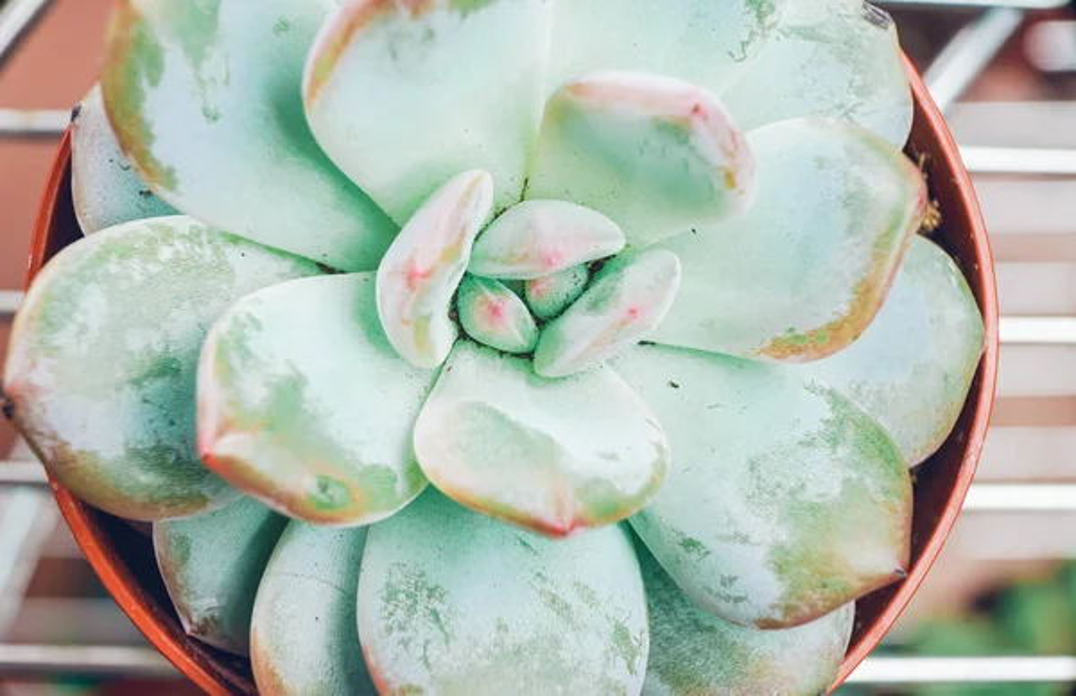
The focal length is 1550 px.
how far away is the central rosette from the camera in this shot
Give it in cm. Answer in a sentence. The depth of the central rosette is 15.4 centimetres.
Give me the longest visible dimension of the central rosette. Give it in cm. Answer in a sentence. The real-world length of the central rosette comes to approximately 2.8 centimetres.
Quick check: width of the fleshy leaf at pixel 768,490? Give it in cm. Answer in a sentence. Edge to edge, the fleshy leaf at pixel 768,490 spans 2.5 centimetres.
